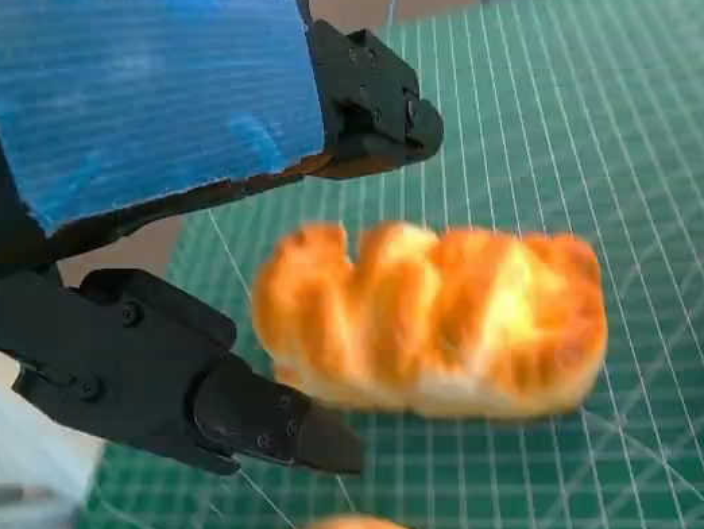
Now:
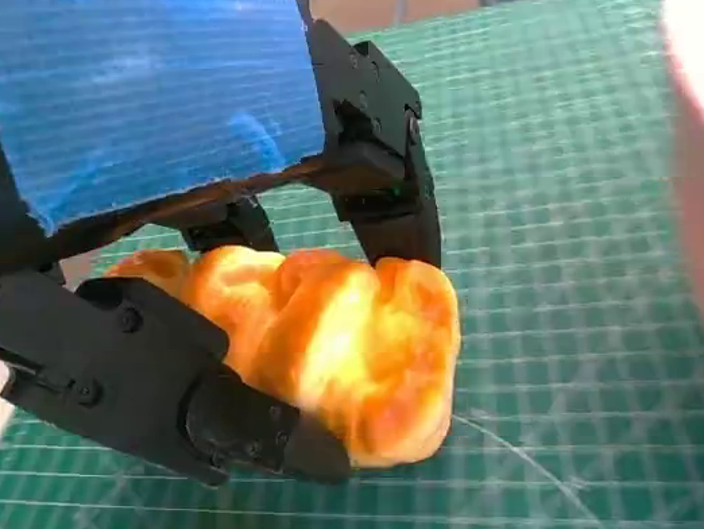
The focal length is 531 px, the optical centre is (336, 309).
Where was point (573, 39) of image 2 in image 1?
[613, 31]
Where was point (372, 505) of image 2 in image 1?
[481, 478]
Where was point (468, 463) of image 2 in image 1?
[564, 438]
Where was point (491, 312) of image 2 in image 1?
hidden
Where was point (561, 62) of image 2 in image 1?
[604, 54]
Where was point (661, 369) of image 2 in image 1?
out of view
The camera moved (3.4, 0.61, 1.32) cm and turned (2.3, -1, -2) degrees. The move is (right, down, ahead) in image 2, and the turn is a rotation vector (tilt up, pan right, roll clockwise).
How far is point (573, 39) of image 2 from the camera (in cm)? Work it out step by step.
In image 1: (613, 31)
Lens distortion: small
Without the rotation = (613, 31) rotated by (-2.3, 1, 2) degrees = (628, 65)
Shift in x = 628 - 573 = 55 px
Pixels from centre = 628 - 336 = 292 px
Depth = (focal length * move right - pixels from centre * move ahead) / shift = (531 * 3.4 - 292 * 1.32) / 55 = (1805.4 - 385.44) / 55 = 1419.96 / 55 = 25.8 cm
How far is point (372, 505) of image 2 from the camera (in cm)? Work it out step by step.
In image 1: (481, 478)
Lens distortion: small
Without the rotation = (481, 478) rotated by (-2.3, 1, 2) degrees = (487, 508)
Shift in x = 487 - 372 = 115 px
Pixels from centre = 487 - 336 = 151 px
Depth = (focal length * move right - pixels from centre * move ahead) / shift = (531 * 3.4 - 151 * 1.32) / 115 = (1805.4 - 199.32) / 115 = 1606.08 / 115 = 14.0 cm
